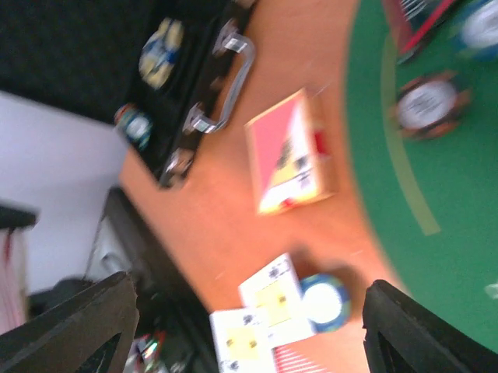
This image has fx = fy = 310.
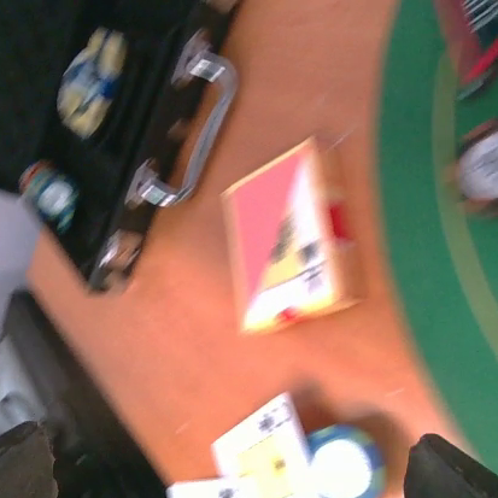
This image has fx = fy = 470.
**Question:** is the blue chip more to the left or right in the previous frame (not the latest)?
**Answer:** right

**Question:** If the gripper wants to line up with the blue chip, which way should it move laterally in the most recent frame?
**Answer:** right

